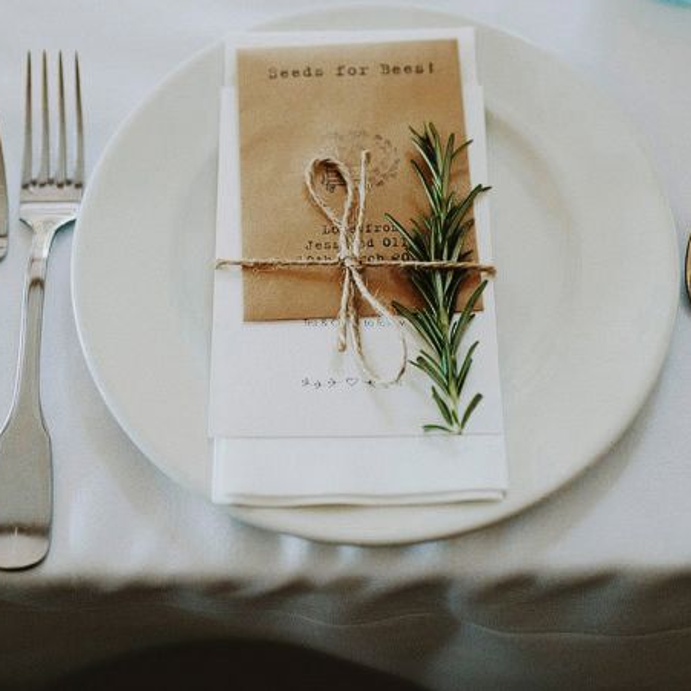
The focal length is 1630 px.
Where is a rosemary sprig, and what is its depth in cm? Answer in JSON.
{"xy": [442, 282], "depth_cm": 66.2}
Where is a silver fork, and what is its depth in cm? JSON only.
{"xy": [28, 420], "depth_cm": 63.3}
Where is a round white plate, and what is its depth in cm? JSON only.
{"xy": [541, 255], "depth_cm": 68.7}
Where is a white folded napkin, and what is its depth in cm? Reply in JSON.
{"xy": [319, 388], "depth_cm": 64.1}
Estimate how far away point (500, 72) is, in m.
0.730
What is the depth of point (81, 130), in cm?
70.7
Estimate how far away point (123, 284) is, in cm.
65.2
